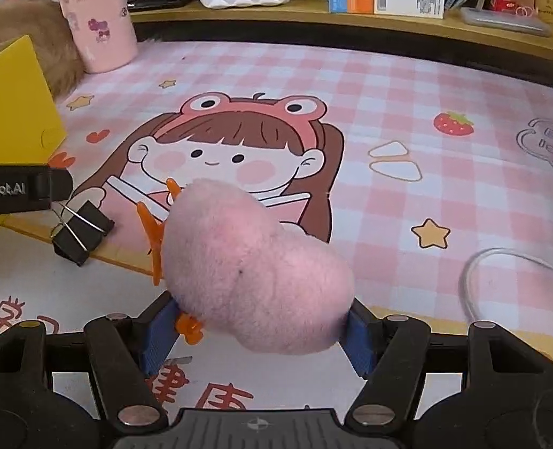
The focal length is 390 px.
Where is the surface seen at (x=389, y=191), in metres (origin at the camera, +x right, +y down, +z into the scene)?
(0.079, -0.023, 0.272)

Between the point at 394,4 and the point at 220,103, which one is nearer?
the point at 220,103

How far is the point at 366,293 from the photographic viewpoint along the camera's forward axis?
0.713ft

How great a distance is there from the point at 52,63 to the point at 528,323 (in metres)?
0.56

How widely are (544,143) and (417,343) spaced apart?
321 mm

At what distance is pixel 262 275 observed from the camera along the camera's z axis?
0.375ft

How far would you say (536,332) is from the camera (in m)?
0.18

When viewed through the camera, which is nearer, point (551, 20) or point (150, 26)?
point (551, 20)

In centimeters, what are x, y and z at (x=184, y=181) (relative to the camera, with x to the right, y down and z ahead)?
(-7.0, -3.3, 29.6)

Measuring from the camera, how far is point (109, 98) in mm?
411

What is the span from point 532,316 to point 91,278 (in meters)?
0.27

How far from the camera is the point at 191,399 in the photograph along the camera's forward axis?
181 mm

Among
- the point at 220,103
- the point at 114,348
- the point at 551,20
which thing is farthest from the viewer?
the point at 551,20

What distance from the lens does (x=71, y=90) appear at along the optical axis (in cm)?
44.4

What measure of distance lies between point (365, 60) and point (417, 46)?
0.10 meters

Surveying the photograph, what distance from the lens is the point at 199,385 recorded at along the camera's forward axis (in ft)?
0.61

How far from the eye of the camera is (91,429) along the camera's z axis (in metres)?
0.05

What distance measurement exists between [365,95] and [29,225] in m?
0.33

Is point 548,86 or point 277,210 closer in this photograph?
point 277,210

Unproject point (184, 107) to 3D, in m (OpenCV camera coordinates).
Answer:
(-0.091, -0.117, 0.379)

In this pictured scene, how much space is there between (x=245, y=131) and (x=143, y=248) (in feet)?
0.47

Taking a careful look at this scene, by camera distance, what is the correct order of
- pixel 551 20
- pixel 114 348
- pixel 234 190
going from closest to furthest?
1. pixel 114 348
2. pixel 234 190
3. pixel 551 20

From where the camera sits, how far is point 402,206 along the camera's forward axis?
0.26 m
